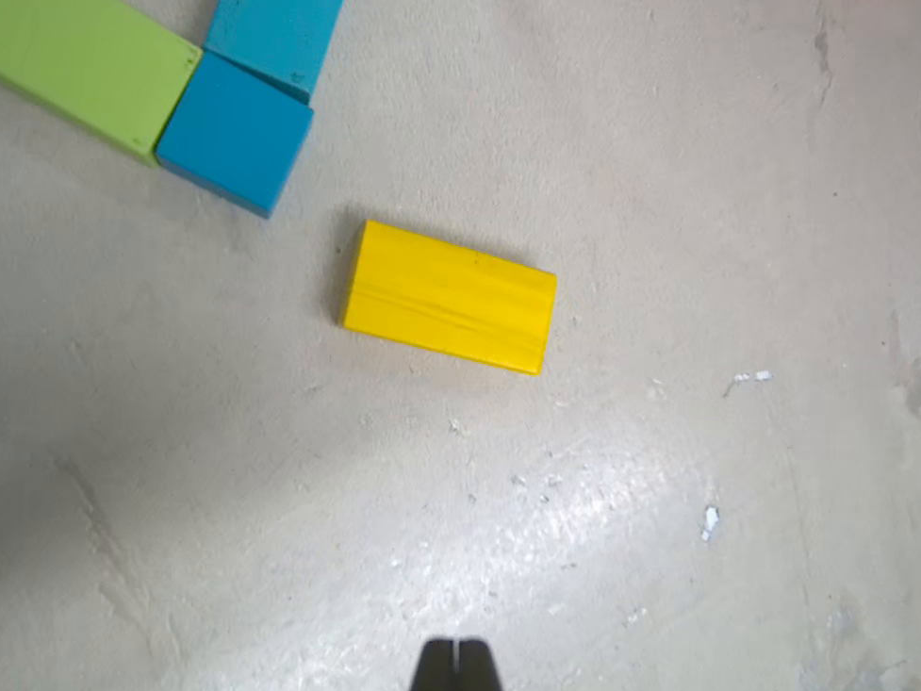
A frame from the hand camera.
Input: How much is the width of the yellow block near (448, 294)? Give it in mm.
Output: 29 mm
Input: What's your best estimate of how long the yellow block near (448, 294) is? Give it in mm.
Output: 58 mm
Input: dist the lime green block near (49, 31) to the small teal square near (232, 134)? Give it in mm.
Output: 45 mm
